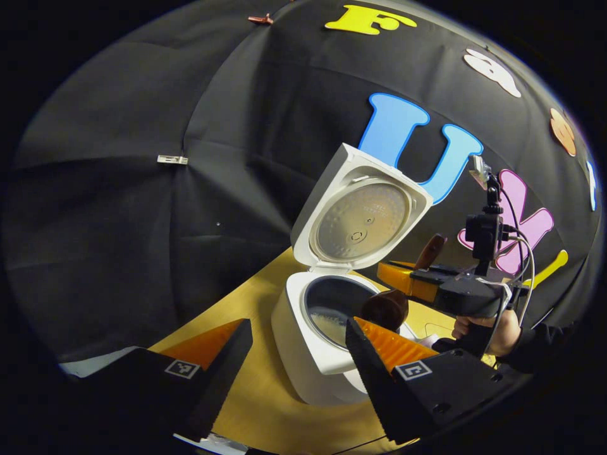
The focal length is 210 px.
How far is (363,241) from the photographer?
377 mm

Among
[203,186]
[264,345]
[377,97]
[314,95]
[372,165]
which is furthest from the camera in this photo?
[203,186]

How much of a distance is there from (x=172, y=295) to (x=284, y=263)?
0.50 m

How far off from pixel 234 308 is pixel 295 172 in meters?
0.46

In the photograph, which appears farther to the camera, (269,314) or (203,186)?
(203,186)

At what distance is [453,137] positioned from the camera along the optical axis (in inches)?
14.39

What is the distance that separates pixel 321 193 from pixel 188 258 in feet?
2.06

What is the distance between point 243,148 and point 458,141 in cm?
63.7

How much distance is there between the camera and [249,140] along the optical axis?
58.2cm

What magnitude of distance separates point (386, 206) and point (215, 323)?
40.3 cm

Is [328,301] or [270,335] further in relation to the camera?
[328,301]

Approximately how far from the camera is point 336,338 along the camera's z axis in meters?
0.36

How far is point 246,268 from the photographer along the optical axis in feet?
2.76

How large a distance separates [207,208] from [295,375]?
620mm

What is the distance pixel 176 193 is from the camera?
55.0cm

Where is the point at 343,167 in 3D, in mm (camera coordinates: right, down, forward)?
(49, -85, 239)

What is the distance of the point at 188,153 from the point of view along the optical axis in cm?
51.5

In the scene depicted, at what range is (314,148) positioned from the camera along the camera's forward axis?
54.0 cm

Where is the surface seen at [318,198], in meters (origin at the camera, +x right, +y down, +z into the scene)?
(0.020, -0.046, 0.276)

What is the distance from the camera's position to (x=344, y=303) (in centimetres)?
41.4

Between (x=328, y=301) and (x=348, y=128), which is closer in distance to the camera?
(x=328, y=301)

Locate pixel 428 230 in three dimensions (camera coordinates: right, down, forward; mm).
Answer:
(368, 7, 517)

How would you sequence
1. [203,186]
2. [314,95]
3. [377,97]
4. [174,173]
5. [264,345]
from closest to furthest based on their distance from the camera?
[264,345] → [377,97] → [314,95] → [174,173] → [203,186]
